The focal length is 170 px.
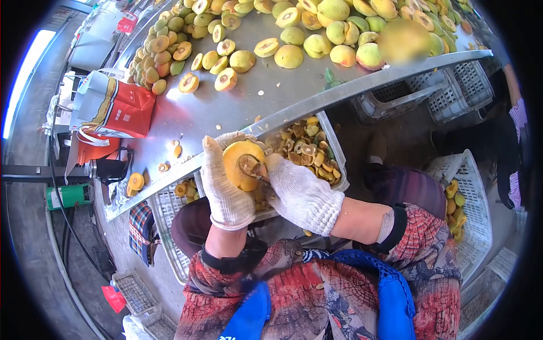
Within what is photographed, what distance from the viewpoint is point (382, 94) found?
592mm

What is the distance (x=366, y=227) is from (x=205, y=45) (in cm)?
63.0

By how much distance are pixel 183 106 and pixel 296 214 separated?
429 millimetres

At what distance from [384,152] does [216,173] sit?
666mm

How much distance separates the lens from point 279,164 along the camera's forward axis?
22.2cm

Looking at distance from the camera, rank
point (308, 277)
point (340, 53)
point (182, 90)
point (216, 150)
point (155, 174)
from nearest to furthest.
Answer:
1. point (216, 150)
2. point (308, 277)
3. point (340, 53)
4. point (182, 90)
5. point (155, 174)

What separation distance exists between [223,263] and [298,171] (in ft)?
0.588

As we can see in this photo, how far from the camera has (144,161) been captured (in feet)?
1.647

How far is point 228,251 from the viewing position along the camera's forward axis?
232 mm

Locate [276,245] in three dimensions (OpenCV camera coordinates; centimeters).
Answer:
(2.3, 18.6, 39.0)

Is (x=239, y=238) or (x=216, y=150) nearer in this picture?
(x=216, y=150)

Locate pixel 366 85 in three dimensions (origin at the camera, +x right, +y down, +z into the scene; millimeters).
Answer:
(170, -143, 236)

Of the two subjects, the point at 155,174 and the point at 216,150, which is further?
the point at 155,174

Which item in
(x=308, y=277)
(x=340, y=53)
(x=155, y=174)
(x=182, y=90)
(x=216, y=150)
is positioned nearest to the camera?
(x=216, y=150)

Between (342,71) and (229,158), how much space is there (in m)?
0.292

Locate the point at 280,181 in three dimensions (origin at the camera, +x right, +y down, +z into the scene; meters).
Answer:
(0.016, 0.016, 0.215)

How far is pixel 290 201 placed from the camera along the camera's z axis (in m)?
0.213

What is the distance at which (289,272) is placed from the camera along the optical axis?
240 mm

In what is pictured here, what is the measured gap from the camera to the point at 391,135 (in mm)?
577

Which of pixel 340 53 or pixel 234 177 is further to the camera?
pixel 340 53

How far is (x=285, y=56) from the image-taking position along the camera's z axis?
1.001ft

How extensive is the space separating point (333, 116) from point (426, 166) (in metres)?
0.480

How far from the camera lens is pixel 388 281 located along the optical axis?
13.2cm
